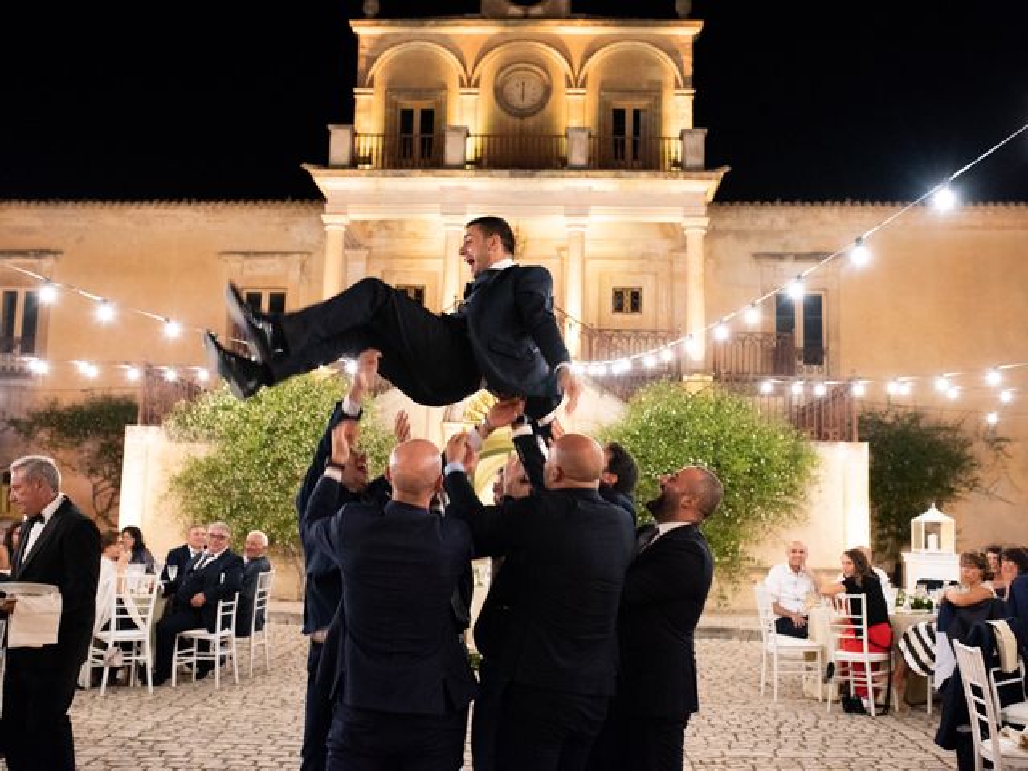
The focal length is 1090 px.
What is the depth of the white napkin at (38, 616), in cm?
493.4
